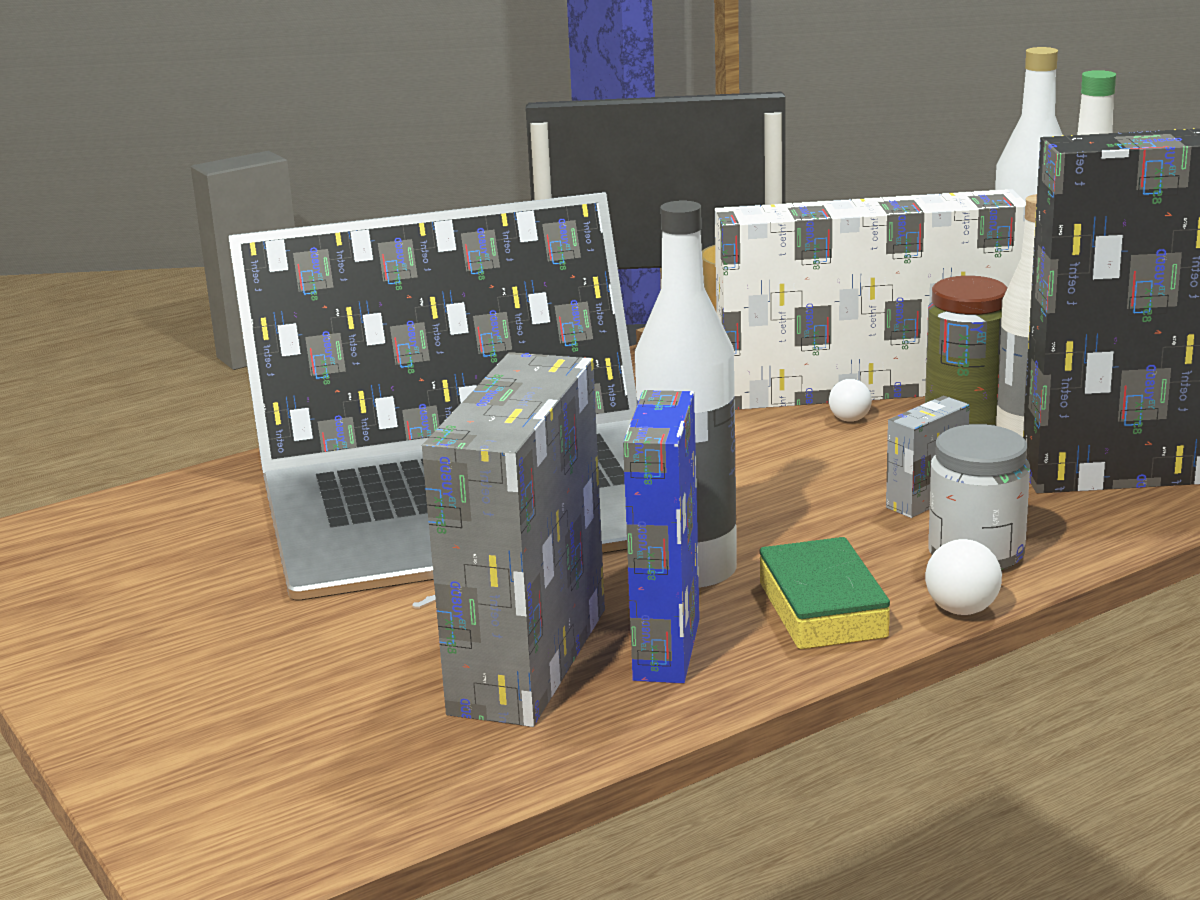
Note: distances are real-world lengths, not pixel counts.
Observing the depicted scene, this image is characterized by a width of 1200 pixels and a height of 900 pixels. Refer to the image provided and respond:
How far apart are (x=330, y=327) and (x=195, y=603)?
1.074 ft

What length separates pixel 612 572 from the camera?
1490 mm

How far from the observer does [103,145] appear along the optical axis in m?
4.87

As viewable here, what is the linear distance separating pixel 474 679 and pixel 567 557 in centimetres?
11.3

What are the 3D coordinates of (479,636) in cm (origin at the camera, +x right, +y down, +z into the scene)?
(-8.3, 12.8, 126.8)

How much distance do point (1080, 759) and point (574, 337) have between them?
53.38 inches

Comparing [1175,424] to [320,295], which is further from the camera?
[320,295]

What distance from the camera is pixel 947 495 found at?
144.3cm

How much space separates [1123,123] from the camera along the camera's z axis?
4870 millimetres

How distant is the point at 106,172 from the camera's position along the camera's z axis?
16.084 feet

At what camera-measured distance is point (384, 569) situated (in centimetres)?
148.5

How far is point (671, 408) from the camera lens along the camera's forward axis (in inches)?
51.46

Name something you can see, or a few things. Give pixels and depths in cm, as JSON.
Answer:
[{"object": "box", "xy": [515, 535], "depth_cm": 122.6}, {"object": "ball", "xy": [963, 577], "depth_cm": 137.2}]

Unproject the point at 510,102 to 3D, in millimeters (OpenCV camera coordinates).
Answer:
(-234, -909, 4834)

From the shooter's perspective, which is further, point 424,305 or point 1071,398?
point 424,305

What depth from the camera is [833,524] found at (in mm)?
1551

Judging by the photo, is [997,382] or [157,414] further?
[157,414]

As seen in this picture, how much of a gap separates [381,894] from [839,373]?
31.66 inches
